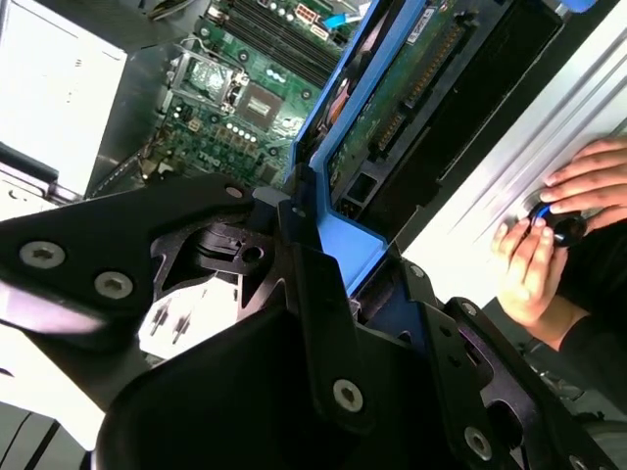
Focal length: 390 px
Is the spot at column 184, row 39 more in the foreground than the spot at column 302, row 284? Answer yes or no. Answer: no
Taking depth into account, what's the distance between the spot at column 299, row 92 and the spot at column 403, row 150? Answer in a sentence. Answer: Between the spot at column 299, row 92 and the spot at column 403, row 150, the distance is 31.3 centimeters.
How long would a straight line from the spot at column 184, row 39 to the spot at column 86, row 267 be? Answer in a sentence. Answer: The estimated distance from the spot at column 86, row 267 to the spot at column 184, row 39 is 38.9 centimeters.
Work out how far the spot at column 174, row 303 is from the camera's viewpoint. Answer in a sentence. Answer: The camera's distance to the spot at column 174, row 303 comes out to 58.6 centimeters.
